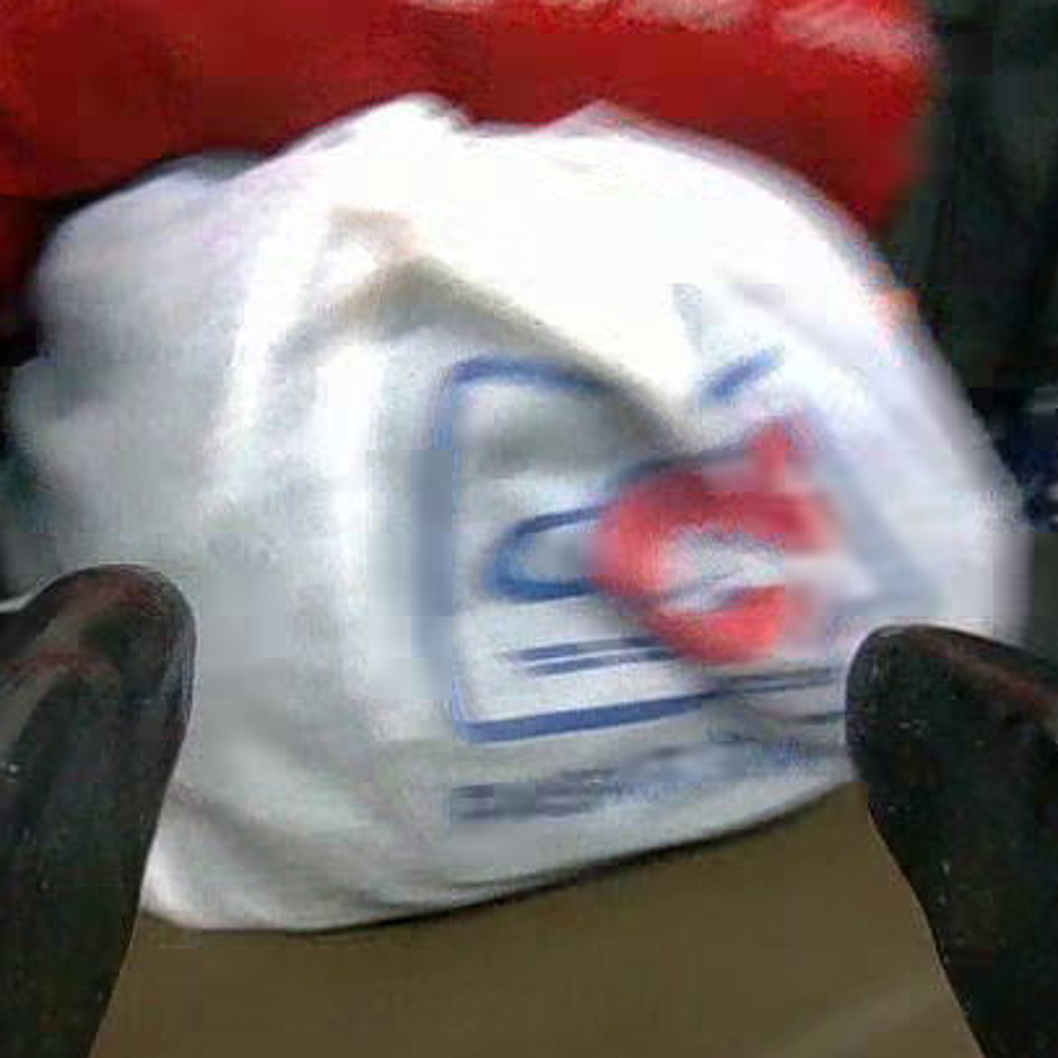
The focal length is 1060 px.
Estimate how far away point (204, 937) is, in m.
0.285
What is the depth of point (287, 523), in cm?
25.9
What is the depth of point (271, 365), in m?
0.264
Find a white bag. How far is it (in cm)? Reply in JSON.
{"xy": [536, 451], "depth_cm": 26.7}
